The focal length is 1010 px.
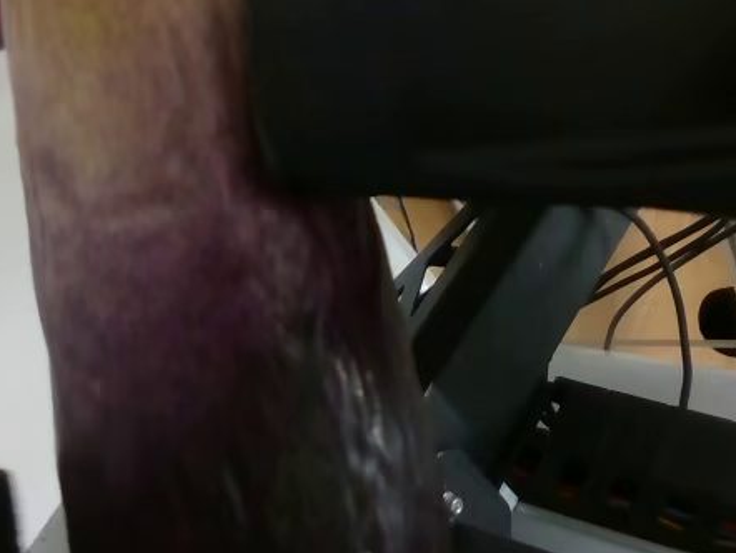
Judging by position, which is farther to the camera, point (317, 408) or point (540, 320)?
point (540, 320)

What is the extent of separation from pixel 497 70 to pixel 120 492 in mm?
54

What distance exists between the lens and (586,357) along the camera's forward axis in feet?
2.00

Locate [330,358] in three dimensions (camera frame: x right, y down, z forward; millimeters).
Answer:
(-4, 8, 98)

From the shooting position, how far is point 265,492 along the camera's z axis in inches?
3.78

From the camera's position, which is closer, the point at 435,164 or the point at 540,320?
the point at 435,164

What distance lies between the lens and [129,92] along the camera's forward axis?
0.10m

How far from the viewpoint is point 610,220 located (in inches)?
19.91

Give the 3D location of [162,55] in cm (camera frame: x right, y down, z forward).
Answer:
(-2.0, -2.1, 9.7)

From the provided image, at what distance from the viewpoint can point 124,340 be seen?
0.324ft

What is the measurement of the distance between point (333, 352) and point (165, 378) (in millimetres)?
16

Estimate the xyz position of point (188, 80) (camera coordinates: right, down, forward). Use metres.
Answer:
(-0.017, -0.019, 0.097)

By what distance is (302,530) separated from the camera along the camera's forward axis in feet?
0.31

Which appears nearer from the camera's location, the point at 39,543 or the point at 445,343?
the point at 39,543

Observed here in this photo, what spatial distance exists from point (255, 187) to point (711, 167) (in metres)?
0.04

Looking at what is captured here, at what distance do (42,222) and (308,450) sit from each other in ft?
0.12

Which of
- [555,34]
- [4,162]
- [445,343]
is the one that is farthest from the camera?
[445,343]

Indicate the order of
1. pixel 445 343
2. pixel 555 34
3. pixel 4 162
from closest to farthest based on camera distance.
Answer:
pixel 555 34 → pixel 4 162 → pixel 445 343

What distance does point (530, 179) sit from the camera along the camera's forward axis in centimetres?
8.9

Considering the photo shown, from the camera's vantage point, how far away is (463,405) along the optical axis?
1.630 ft

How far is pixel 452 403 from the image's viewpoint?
0.49m

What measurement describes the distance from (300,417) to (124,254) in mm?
23
